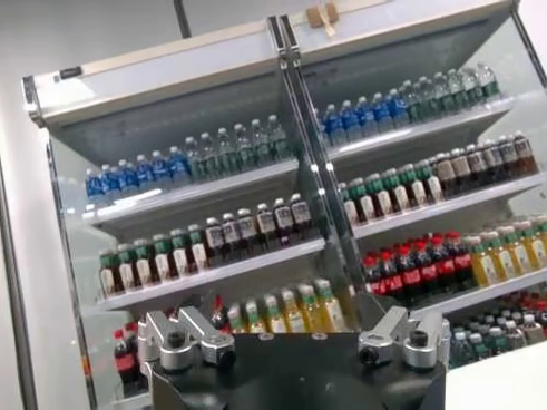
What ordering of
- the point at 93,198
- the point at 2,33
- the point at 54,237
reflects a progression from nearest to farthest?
the point at 93,198 → the point at 54,237 → the point at 2,33

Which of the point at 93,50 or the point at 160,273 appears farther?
the point at 93,50

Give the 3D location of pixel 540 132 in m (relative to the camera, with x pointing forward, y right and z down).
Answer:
(1.523, 1.090, -0.297)

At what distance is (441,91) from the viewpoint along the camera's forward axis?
1.610m

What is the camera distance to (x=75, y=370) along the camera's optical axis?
186.6 cm

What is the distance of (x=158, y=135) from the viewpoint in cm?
169.2

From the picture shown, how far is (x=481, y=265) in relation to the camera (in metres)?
1.427

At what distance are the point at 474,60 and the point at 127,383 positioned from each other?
6.694 feet

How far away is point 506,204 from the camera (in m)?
1.827

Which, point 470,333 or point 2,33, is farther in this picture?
point 2,33

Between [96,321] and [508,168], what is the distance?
1753mm

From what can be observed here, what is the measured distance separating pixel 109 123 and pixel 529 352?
155.8 cm

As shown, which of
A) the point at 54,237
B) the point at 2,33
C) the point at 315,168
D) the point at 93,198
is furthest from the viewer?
the point at 2,33

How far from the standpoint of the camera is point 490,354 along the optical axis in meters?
1.371

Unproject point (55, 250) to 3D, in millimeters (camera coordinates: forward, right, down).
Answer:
(1986, -1211, 250)

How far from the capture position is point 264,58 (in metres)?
1.451

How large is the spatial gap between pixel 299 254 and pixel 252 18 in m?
1.703

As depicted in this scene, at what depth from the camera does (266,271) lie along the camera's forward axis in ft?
5.494

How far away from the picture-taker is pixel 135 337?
4.472 feet

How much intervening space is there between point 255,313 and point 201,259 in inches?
11.45

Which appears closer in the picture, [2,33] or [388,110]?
[388,110]

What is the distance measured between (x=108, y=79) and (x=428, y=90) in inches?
52.40

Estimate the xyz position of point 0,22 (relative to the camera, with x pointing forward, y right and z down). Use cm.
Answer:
(224.6, -170.8, -113.7)
